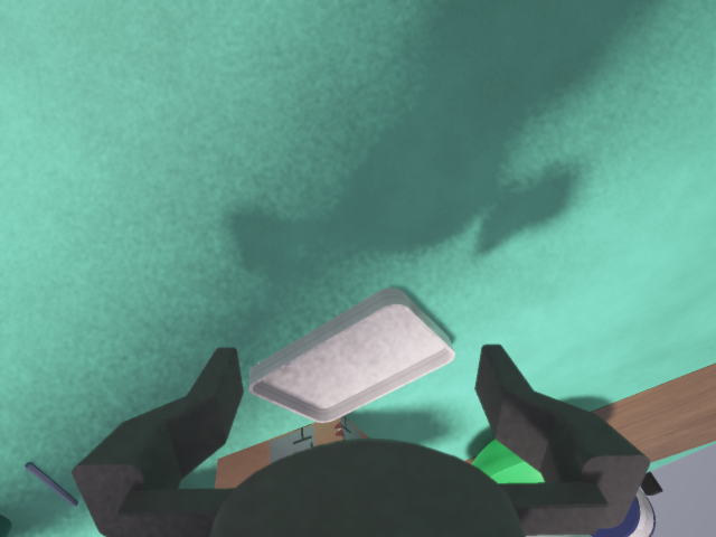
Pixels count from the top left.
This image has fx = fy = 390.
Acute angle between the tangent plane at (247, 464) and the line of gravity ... 0°
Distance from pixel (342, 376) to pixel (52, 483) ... 8.1 inches
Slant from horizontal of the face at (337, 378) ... 0°
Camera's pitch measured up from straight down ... 45°
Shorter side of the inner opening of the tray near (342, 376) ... 2.5 inches
